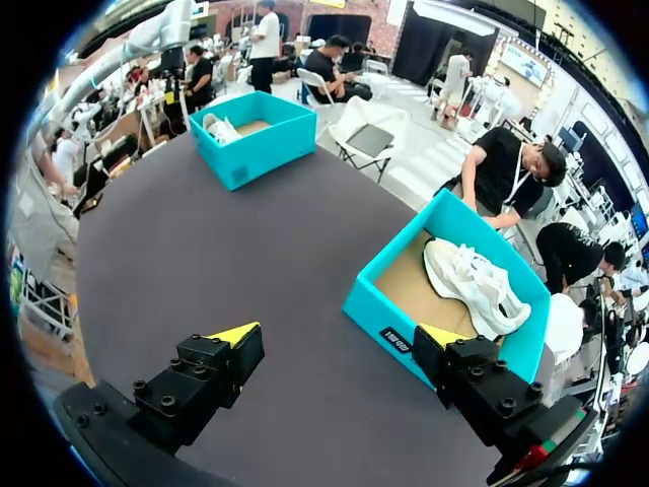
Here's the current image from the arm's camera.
pixel (x=365, y=114) camera range: 150.6 centimetres
pixel (x=277, y=301) distance from viewpoint: 37.3 centimetres
pixel (x=281, y=245) distance from lens: 43.8 centimetres
pixel (x=232, y=325) camera depth: 33.5 centimetres
